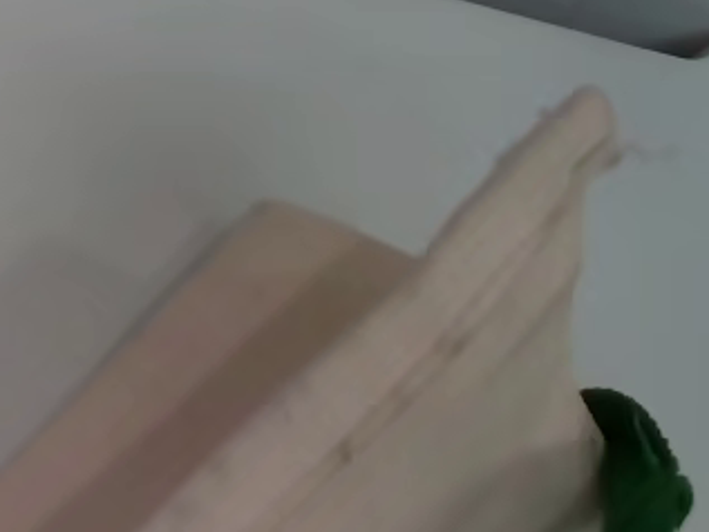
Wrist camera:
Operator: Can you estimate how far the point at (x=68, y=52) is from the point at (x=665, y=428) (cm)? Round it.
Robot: 19
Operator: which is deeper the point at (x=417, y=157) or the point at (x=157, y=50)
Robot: point at (x=417, y=157)
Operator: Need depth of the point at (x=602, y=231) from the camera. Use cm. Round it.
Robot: 40
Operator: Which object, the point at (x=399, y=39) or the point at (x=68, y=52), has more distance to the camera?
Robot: point at (x=399, y=39)
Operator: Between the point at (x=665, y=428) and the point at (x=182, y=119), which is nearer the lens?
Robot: point at (x=182, y=119)
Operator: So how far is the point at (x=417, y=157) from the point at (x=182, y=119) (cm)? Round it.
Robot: 8
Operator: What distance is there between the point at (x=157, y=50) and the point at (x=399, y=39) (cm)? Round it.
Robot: 9
